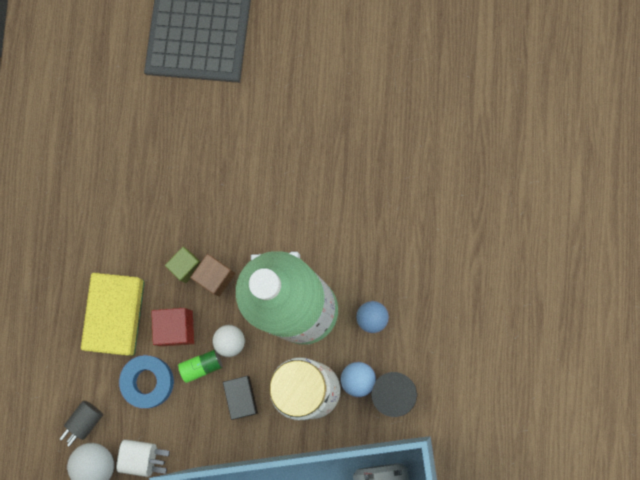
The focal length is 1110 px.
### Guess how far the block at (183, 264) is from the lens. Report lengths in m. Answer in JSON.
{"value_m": 1.42}

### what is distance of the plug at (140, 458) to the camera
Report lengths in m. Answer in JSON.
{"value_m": 1.39}

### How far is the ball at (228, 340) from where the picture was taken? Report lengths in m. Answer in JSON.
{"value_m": 1.39}

